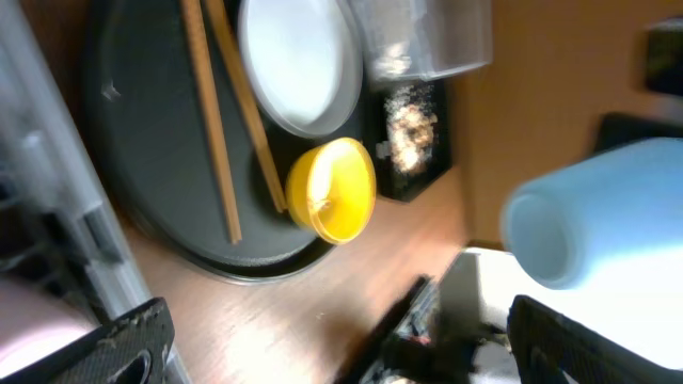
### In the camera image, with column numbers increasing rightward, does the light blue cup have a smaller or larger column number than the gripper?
Larger

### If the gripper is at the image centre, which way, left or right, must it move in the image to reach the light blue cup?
Right

